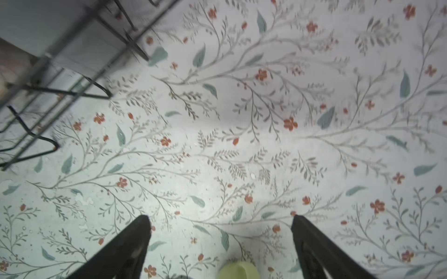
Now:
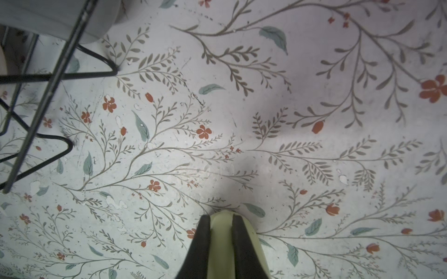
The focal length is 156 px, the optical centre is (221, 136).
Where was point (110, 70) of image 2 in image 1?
[106, 95]
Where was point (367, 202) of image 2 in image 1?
[268, 192]
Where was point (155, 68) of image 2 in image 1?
[138, 98]
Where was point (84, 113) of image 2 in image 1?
[76, 123]
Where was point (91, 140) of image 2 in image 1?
[77, 144]
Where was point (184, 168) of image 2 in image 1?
[148, 168]
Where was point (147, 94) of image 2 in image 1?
[129, 113]
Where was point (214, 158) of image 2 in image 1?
[171, 160]
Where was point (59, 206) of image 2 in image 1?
[23, 205]
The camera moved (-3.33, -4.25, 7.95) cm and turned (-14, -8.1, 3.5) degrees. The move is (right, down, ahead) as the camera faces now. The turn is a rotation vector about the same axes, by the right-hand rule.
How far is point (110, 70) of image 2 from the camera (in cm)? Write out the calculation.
In image 1: (106, 95)
Lens distortion: small
Corrected for the turn = (106, 95) rotated by (14, 8.1, -3.5) degrees = (125, 63)
Disparity in x = 125 - 110 = 15 px
Pixels from centre = 125 - 221 = -96 px
Depth = (focal length · move right - pixels from centre · move ahead) / disparity = (156 · (-3.33) - (-96) · 7.95) / 15 = (-519.48 - (-763.2)) / 15 = 243.72 / 15 = 16.2 cm
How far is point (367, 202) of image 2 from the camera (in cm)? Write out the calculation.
In image 1: (268, 192)
Lens distortion: small, but non-square pixels can throw off triangulation
Depth ≈ 14.5 cm
